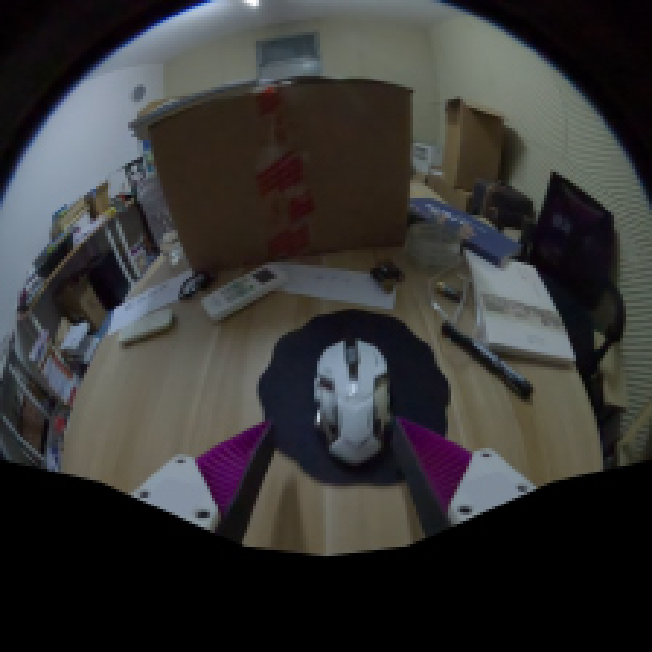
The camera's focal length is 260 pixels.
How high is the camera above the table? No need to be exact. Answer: about 0.23 m
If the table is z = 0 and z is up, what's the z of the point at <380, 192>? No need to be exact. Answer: about 0.11 m
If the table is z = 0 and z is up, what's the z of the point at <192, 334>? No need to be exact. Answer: about 0.00 m
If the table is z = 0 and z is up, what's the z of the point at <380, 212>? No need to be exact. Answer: about 0.07 m
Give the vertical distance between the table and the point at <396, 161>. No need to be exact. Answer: about 0.17 m
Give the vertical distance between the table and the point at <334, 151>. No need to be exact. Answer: about 0.19 m
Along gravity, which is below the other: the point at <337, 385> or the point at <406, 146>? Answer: the point at <337, 385>
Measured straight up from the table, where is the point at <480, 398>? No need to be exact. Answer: about 0.00 m
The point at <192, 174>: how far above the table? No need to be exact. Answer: about 0.19 m
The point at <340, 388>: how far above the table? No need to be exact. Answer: about 0.04 m
